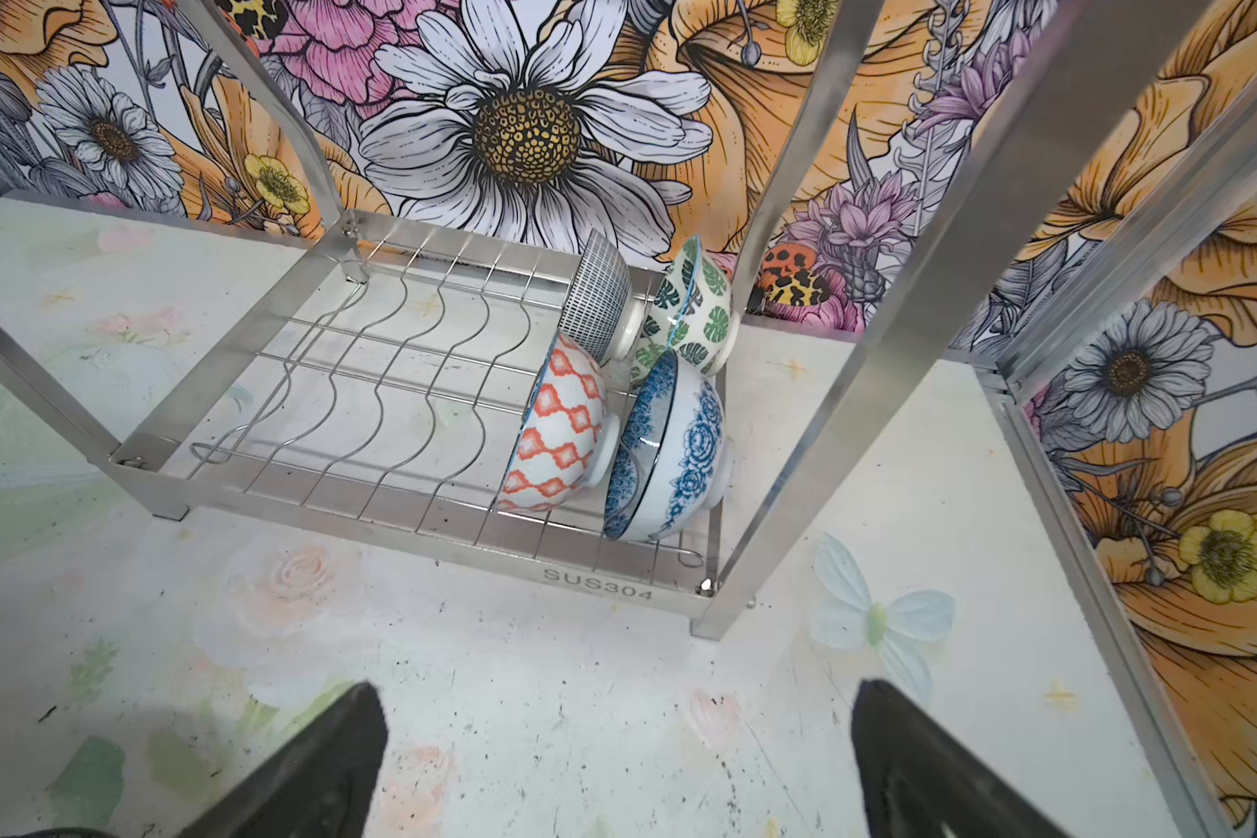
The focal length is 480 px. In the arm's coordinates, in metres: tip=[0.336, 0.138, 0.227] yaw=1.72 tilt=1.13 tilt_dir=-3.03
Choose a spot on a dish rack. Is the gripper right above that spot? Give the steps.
Dish rack: pixel (599, 578)
Where the gripper would land: (579, 789)
Offset right in the picture ≈ 0.006 m
Offset up in the picture ≈ 0.091 m
Picture right, in the arm's axes = (cos(yaw), sin(yaw)) = (cos(1.72), sin(1.72)) = (-0.149, 0.989)
Picture up, in the arm's axes = (-sin(yaw), cos(yaw)) = (-0.989, -0.149)
Move = offset right × picture right + offset up × picture up = 0.006 × (-0.149, 0.989) + 0.091 × (-0.989, -0.149) = (-0.091, -0.008) m
New position = tip + move = (0.336, 0.138) + (-0.091, -0.008) = (0.245, 0.130) m
Distance to move = √((-0.091)² + (-0.008)²) = 0.091 m
Lined up (within 0.02 m)? 0.091 ≥ 0.02, so no
